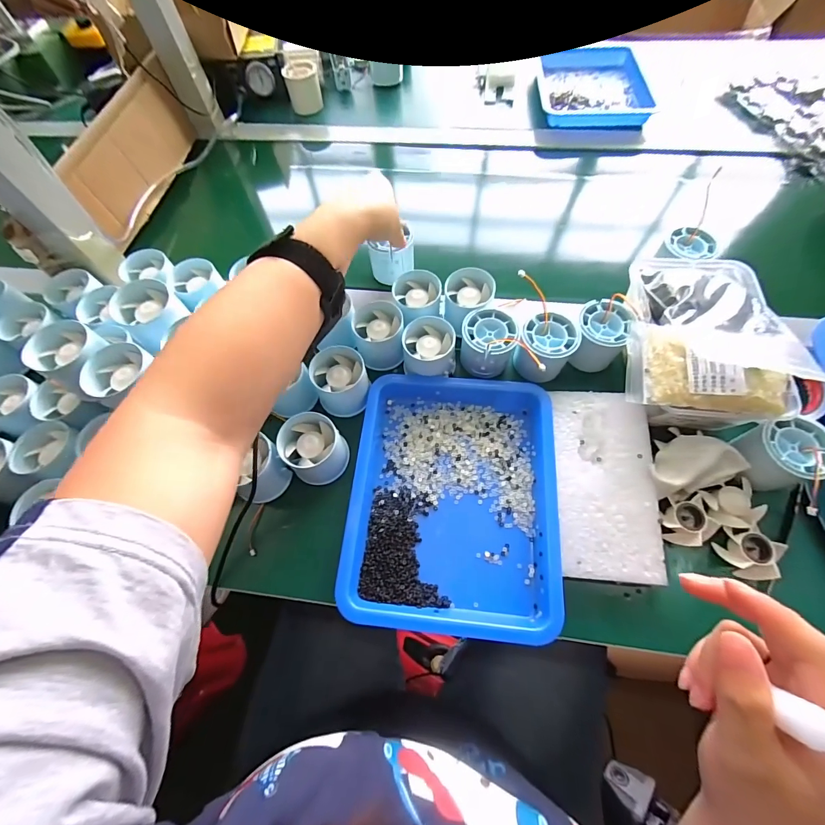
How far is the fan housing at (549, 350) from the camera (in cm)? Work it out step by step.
Opposite edges: (565, 316), (521, 377)
Actual size ≈ 7.6 cm
Size in the image = √((565 - 521)² + (377 - 316)²) = 75 px
Focal length ≈ 370 px
Distance from the camera = focal length · actual size / size in the image = 370 · 7.6 / 75 = 37.5 cm
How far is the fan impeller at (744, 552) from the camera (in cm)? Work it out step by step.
Opposite edges: (711, 546), (787, 546)
Actual size ≈ 6.3 cm
Size in the image = 787 - 711 = 76 px
Distance from the camera = focal length · actual size / size in the image = 370 · 6.3 / 76 = 30.7 cm
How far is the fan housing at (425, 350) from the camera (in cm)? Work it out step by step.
Opposite edges: (429, 315), (430, 376)
Actual size ≈ 6.2 cm
Size in the image = √((430 - 429)² + (376 - 315)²) = 61 px
Distance from the camera = focal length · actual size / size in the image = 370 · 6.2 / 61 = 37.6 cm
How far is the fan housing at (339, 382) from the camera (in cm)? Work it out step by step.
Opposite edges: (339, 346), (339, 417)
Actual size ≈ 7.1 cm
Size in the image = 417 - 346 = 71 px
Distance from the camera = focal length · actual size / size in the image = 370 · 7.1 / 71 = 37.0 cm
